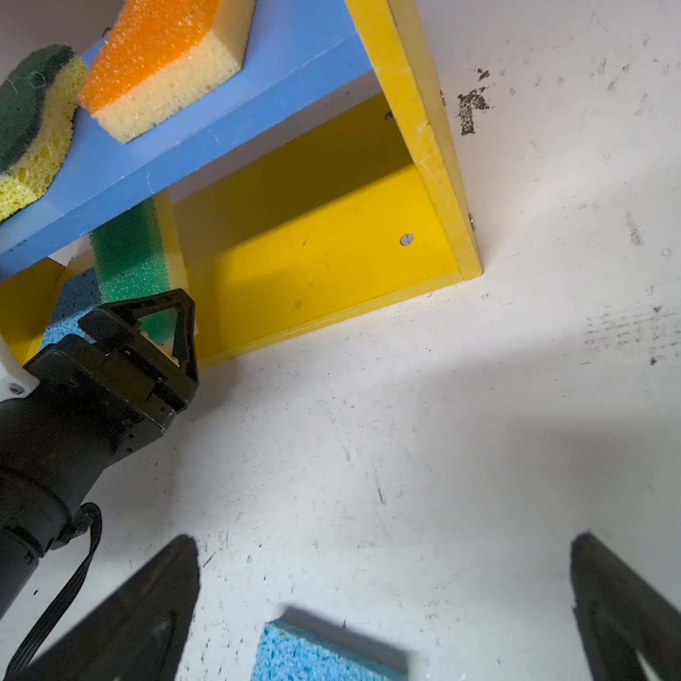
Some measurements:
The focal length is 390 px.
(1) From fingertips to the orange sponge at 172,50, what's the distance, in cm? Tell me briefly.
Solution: That's about 17.7 cm.
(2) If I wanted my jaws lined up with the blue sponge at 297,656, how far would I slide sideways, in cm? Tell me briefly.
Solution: 4.0 cm to the left or so.
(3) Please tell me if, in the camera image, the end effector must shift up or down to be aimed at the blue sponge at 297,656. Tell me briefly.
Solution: Move the hand down.
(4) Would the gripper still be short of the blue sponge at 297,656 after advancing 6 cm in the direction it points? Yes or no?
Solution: No.
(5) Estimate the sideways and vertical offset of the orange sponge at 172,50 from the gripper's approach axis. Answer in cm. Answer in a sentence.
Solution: It's 7.8 cm to the left and 11.1 cm up in the gripper's frame.
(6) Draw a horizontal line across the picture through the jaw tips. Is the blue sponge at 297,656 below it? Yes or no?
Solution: Yes.
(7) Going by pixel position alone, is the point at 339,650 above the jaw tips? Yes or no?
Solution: No.
